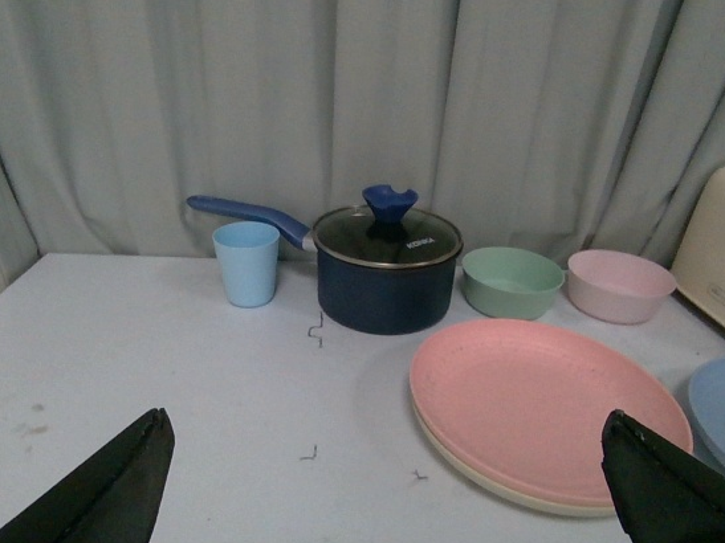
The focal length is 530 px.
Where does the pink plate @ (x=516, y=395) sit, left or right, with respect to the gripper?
Right.
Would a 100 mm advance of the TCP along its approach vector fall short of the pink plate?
Yes.
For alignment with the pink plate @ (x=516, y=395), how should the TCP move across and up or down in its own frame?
Right by 165 mm, down by 247 mm.
